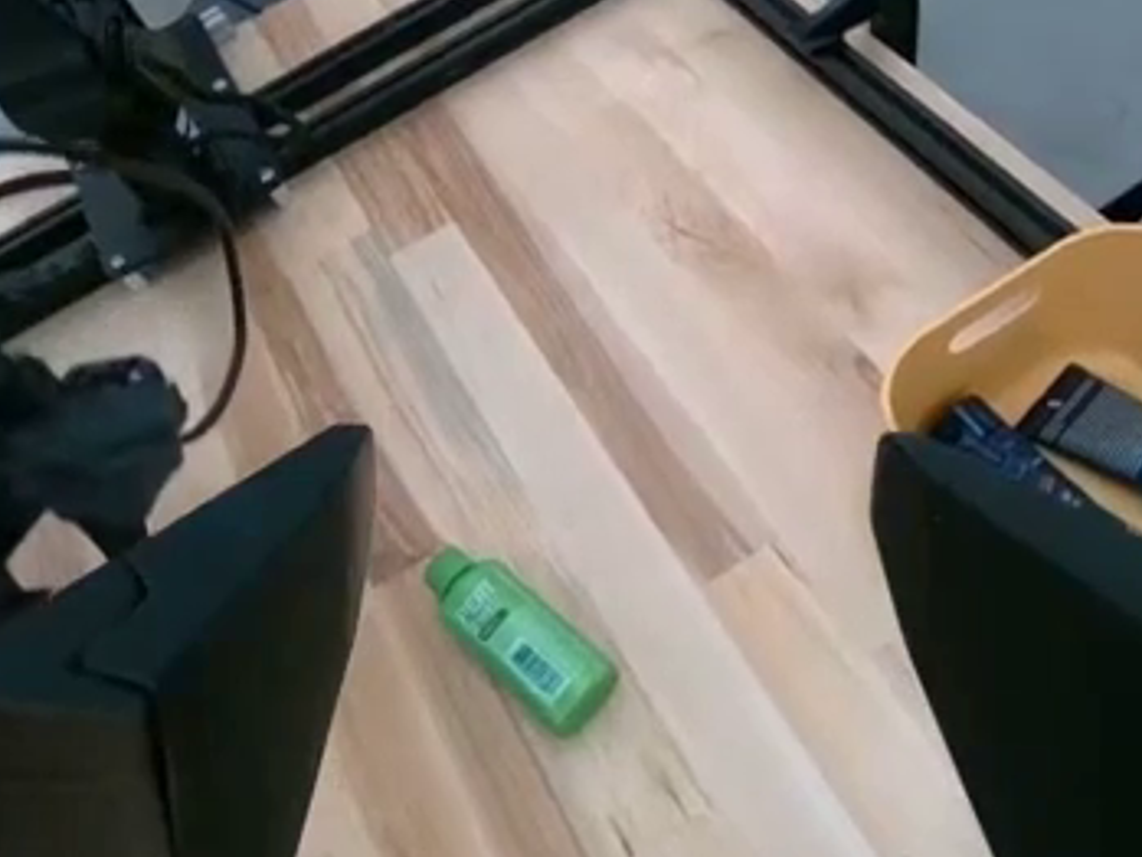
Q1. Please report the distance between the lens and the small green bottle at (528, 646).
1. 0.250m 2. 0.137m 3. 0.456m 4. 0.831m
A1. 3

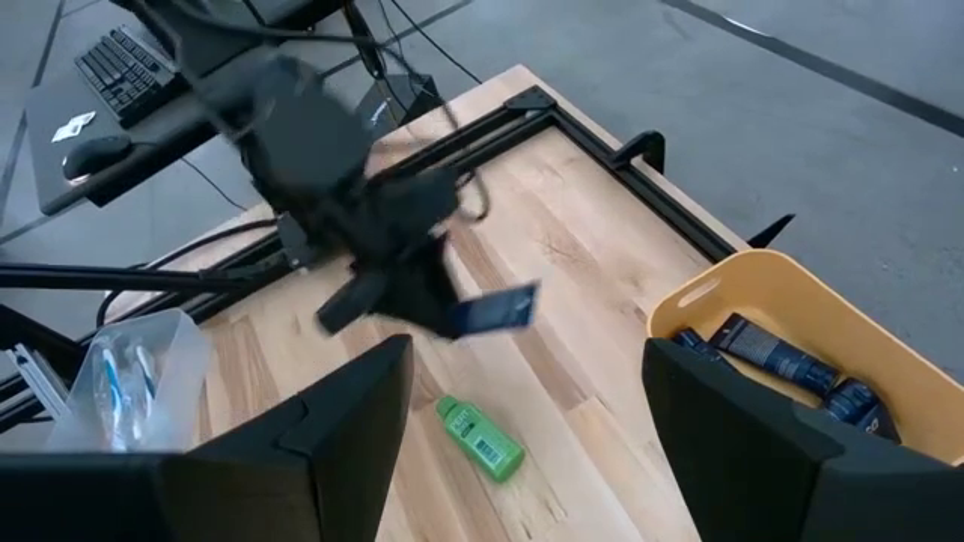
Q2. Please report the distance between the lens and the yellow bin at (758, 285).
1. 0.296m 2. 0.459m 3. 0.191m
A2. 2

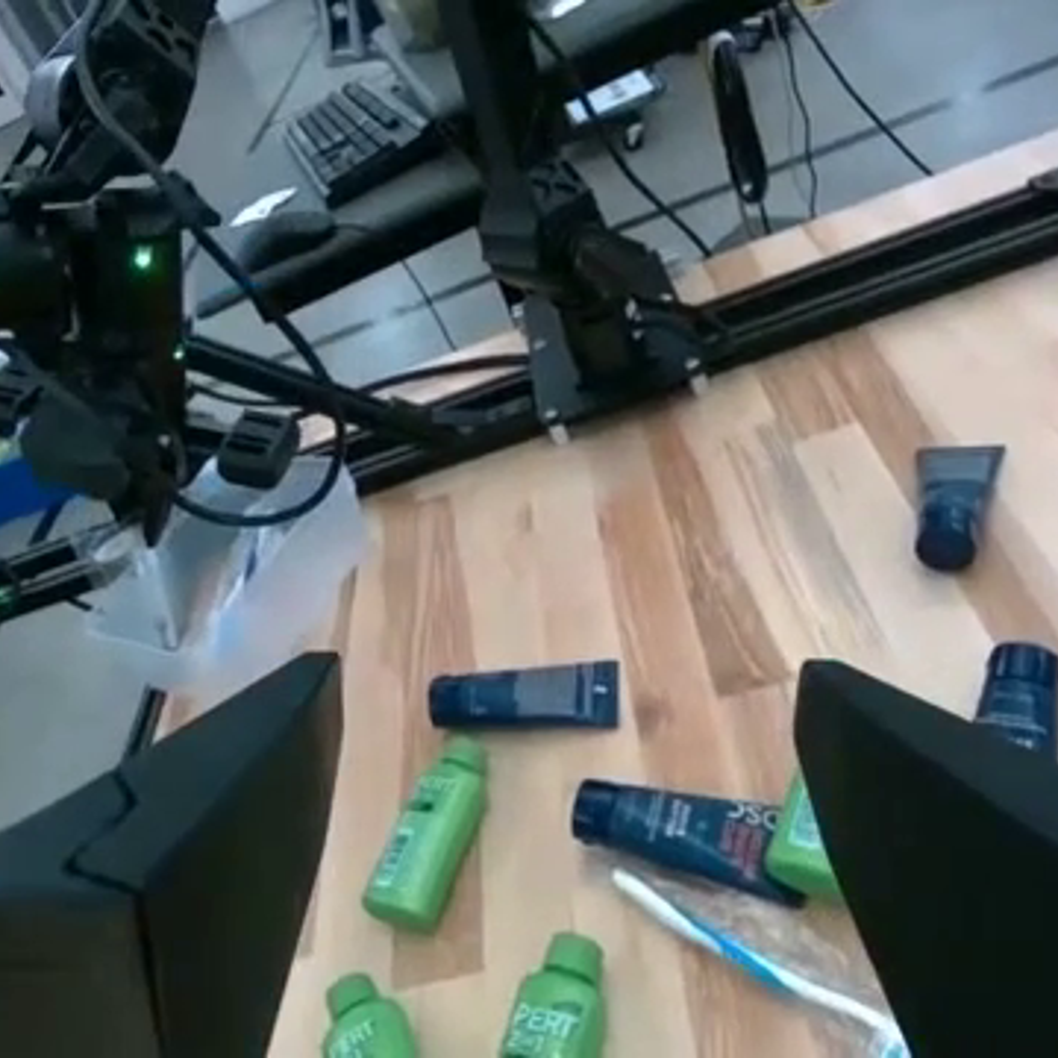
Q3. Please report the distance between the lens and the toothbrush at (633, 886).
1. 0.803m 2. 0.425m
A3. 2

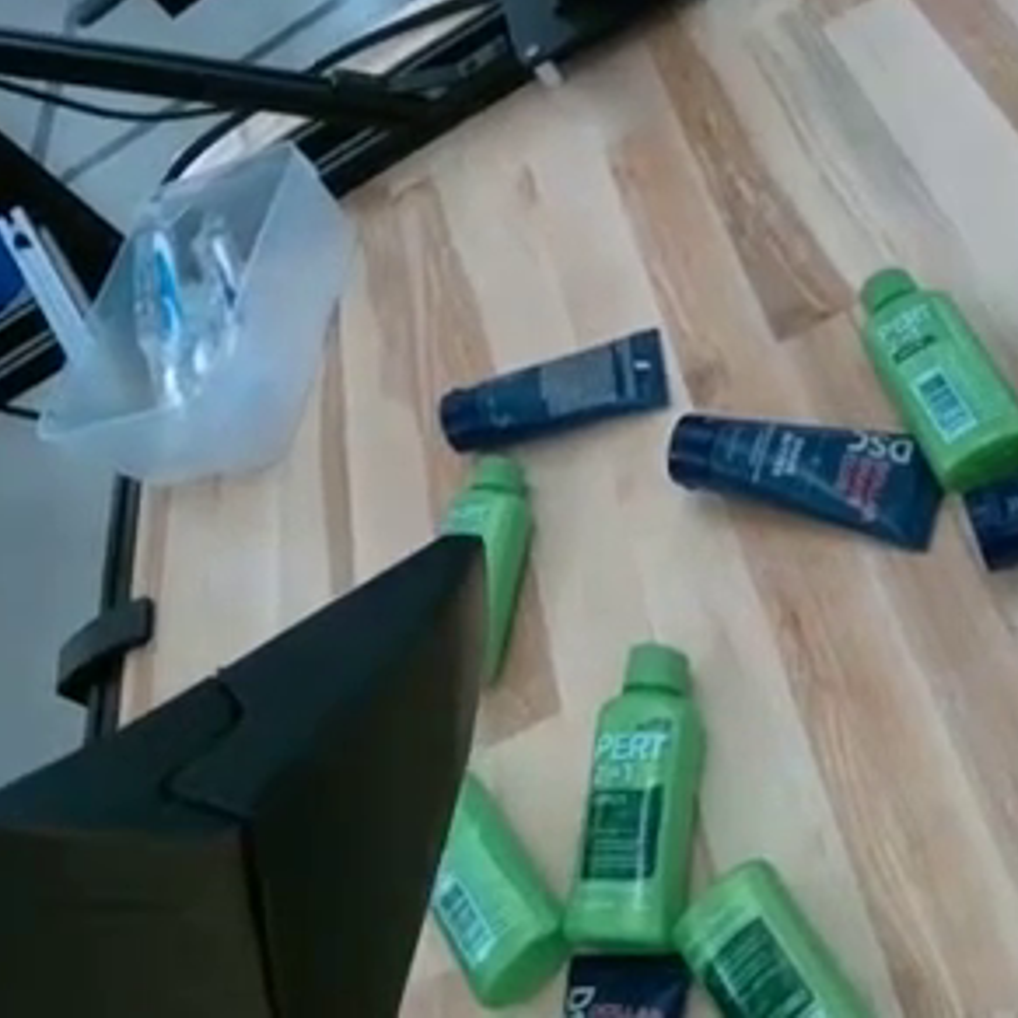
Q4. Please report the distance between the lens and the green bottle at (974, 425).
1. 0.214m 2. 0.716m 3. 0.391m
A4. 3

